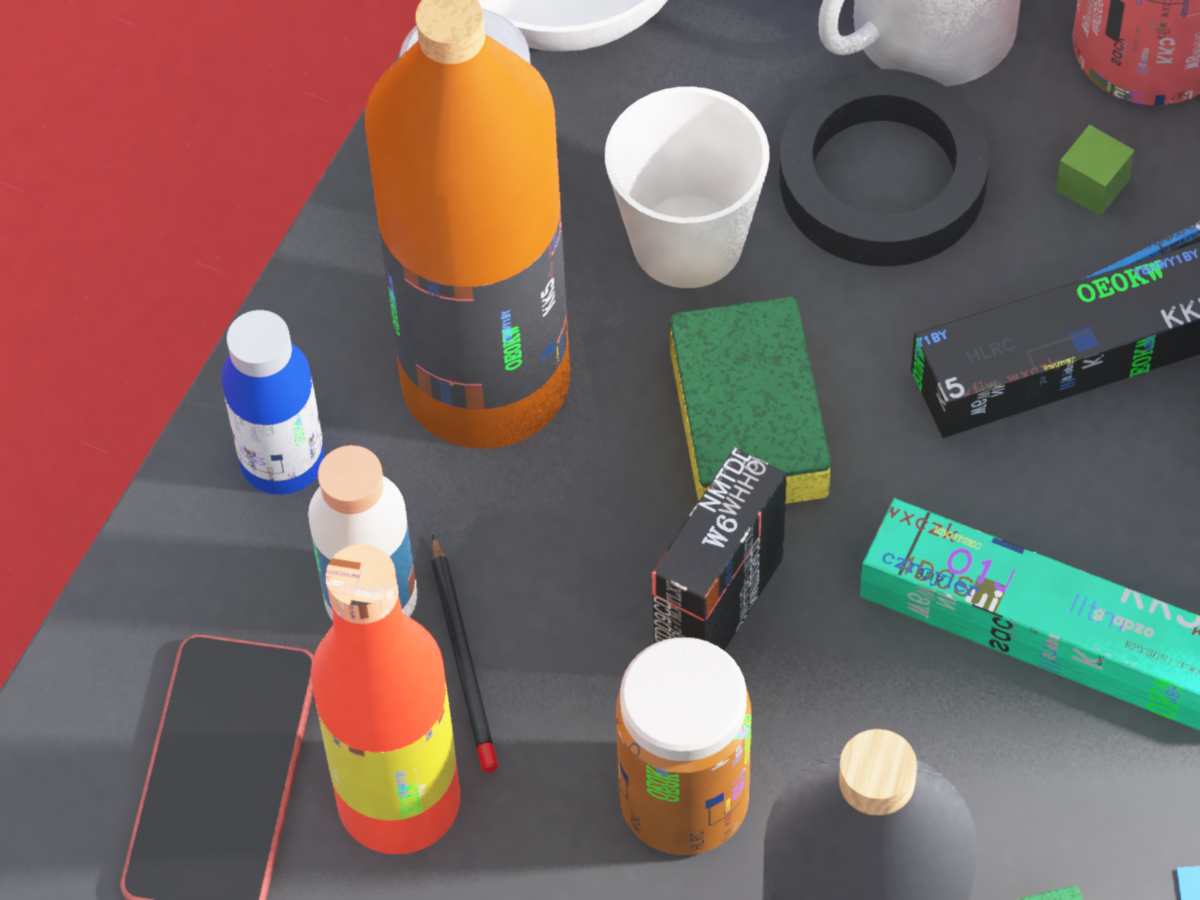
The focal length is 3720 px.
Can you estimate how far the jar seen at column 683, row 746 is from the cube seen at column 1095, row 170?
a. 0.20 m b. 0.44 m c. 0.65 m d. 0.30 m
b. 0.44 m

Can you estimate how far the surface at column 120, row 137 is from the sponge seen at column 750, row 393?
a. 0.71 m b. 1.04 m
b. 1.04 m

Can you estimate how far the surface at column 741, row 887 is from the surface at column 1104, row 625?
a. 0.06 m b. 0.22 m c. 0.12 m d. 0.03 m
b. 0.22 m

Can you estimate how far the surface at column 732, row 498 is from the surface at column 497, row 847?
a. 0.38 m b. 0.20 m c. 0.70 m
b. 0.20 m

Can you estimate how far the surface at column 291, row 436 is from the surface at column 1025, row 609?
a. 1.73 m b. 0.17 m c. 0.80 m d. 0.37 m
d. 0.37 m

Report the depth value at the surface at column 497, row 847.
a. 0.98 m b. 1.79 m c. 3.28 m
b. 1.79 m

